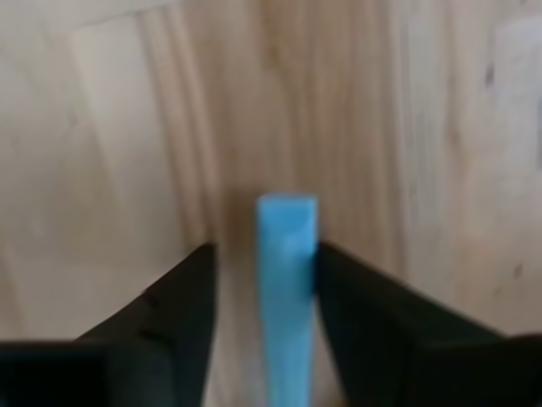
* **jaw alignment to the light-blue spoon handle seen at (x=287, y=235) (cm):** right: 0.2, up: 1.6
